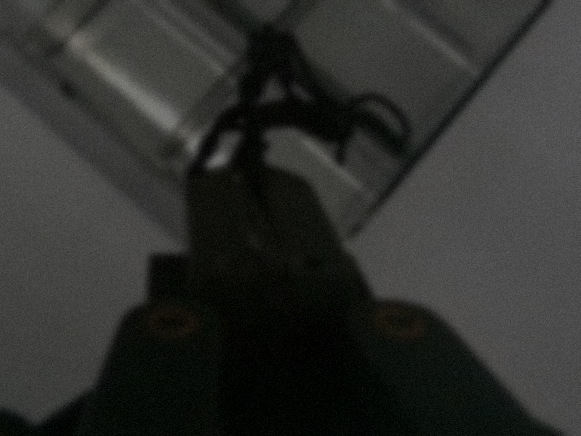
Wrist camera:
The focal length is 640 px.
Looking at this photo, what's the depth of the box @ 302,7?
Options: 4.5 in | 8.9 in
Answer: 8.9 in
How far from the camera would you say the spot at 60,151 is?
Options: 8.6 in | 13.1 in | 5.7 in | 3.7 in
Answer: 8.6 in
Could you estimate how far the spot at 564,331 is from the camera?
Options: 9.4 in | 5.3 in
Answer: 9.4 in
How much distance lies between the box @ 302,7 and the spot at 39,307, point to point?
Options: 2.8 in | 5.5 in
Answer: 5.5 in
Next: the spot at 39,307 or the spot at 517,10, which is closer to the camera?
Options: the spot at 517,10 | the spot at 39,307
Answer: the spot at 39,307
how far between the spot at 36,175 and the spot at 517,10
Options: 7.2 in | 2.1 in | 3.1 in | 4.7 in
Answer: 7.2 in
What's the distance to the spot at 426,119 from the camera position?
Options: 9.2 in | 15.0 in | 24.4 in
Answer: 9.2 in
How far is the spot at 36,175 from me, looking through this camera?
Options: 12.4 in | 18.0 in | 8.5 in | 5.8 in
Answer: 8.5 in
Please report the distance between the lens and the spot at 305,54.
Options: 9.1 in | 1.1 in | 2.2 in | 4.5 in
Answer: 9.1 in
